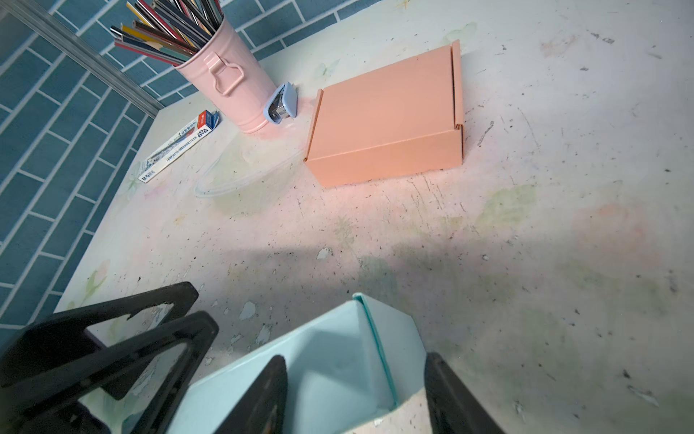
The physical width of the orange box comes out to 15.3cm.
Of the pink bucket and the orange box, the shallower in depth is the orange box.
